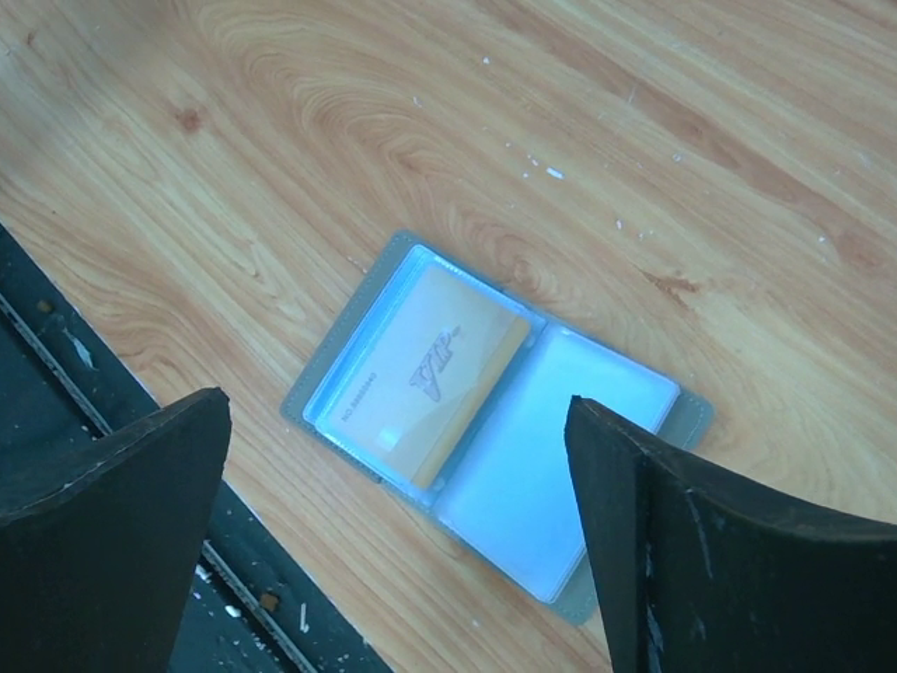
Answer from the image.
From the camera's view, a person staring at the black rail at [42, 348] hears 'look at the tan credit card at [440, 368]'. Which way do they turn, left or right?
Answer: right
If the image's left-right axis were reversed, which side of the tan credit card at [440, 368] would the black rail at [42, 348] be on: left or right?
Answer: right
